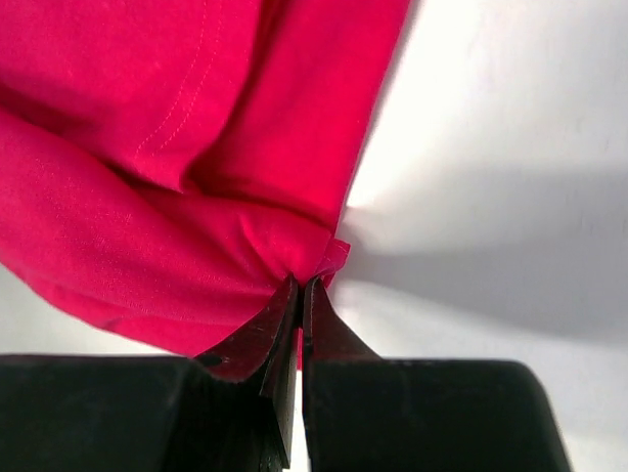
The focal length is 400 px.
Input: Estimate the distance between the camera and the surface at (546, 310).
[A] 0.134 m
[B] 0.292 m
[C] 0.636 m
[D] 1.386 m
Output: A
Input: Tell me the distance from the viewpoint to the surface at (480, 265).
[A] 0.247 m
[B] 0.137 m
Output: B
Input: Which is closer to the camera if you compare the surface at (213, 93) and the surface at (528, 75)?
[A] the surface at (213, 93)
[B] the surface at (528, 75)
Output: B
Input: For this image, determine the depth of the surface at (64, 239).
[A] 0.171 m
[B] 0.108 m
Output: A
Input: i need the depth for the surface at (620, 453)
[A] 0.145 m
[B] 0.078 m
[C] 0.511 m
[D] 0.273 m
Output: A
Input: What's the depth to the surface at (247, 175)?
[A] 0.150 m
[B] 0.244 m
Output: A
